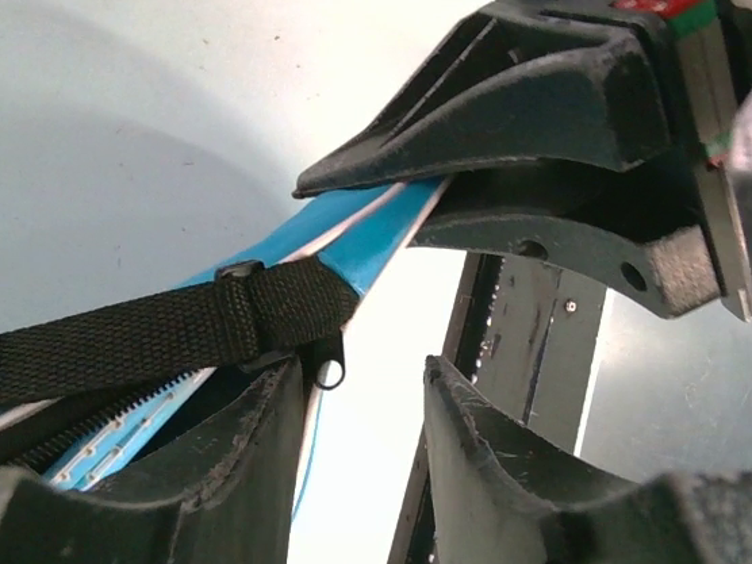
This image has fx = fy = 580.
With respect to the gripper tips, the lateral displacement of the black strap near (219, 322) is 0.03 m to the left.
